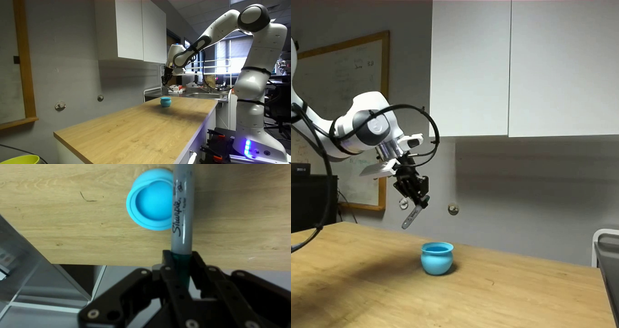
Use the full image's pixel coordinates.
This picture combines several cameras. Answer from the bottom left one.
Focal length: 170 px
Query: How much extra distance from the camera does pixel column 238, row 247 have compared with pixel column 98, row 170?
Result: 89 millimeters
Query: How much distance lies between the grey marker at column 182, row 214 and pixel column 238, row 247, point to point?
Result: 336 millimeters
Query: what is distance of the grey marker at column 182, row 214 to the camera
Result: 151 millimeters
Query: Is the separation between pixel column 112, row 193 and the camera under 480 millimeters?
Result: yes
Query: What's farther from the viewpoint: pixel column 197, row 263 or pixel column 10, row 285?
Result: pixel column 10, row 285
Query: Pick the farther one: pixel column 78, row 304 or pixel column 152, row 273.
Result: pixel column 78, row 304
